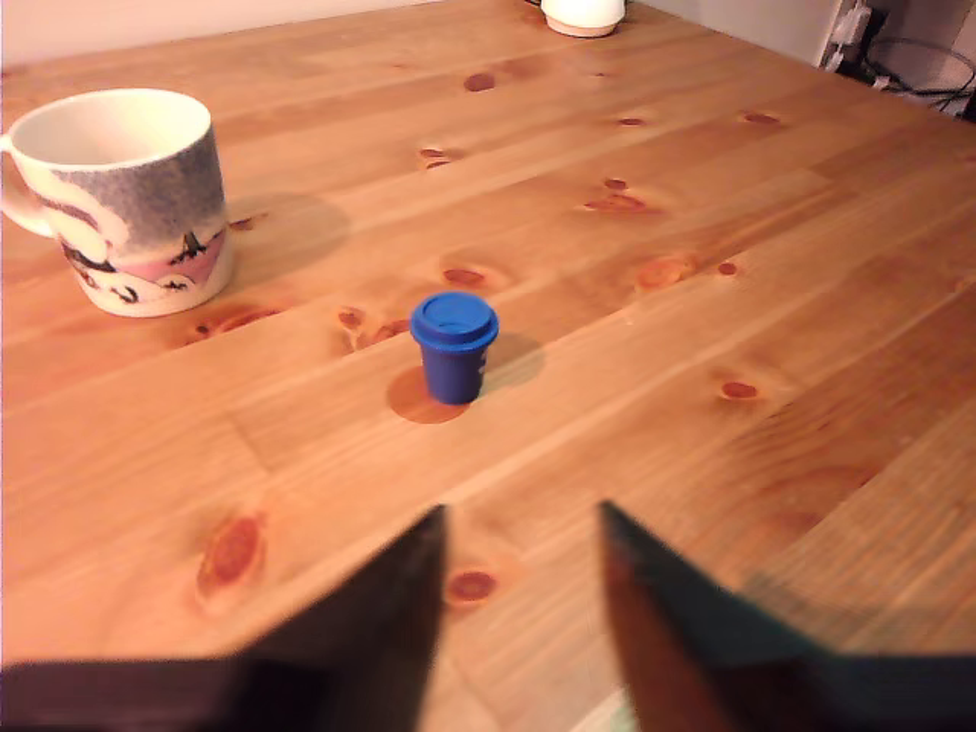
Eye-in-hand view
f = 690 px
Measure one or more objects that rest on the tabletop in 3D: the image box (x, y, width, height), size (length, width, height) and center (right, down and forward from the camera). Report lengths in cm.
- small blue cup: [410, 291, 89, 113], [3.3, 2.9, 4.3], [-1.4, -0.3, 29.3] cm

